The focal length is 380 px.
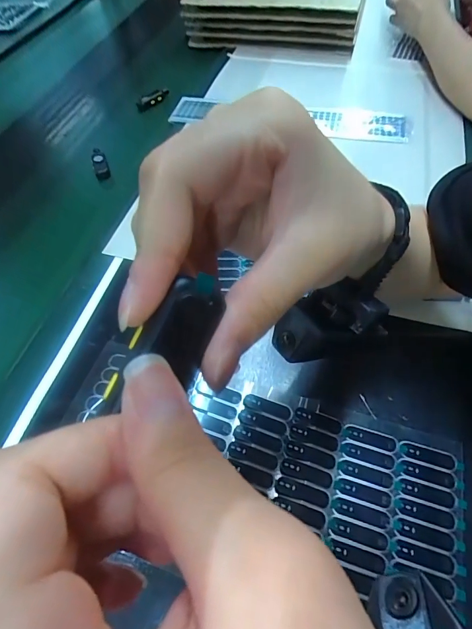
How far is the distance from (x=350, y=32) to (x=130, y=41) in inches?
26.63

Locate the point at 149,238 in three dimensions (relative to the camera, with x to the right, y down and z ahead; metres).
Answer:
(-0.021, -0.018, 0.091)

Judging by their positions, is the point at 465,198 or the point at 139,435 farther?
the point at 465,198

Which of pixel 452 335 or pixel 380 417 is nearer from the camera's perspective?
pixel 380 417

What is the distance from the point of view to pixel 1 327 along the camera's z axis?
176.7 centimetres

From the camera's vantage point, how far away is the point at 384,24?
0.67 m

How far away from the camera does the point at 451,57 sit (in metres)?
0.61

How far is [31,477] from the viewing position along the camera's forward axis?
0.06m

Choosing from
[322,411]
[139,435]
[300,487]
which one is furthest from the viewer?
[322,411]

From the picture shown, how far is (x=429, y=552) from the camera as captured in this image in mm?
246

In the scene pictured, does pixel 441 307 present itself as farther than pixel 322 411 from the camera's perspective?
Yes

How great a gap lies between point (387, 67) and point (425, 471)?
599 mm

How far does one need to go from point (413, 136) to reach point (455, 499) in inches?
17.29

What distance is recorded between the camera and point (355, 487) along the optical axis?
26.8 cm

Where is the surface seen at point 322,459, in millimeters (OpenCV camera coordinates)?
(63, 106, 276)

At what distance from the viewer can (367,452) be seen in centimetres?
28.1

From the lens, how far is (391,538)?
0.821 feet

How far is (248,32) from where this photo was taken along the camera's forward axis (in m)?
0.66

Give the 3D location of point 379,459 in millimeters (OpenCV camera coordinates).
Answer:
(106, 107, 278)

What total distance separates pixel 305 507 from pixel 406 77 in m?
0.63

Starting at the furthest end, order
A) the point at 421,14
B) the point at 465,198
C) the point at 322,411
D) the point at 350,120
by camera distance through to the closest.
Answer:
the point at 421,14
the point at 350,120
the point at 322,411
the point at 465,198

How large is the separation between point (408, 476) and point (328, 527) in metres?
0.07

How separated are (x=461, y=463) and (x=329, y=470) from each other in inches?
3.80
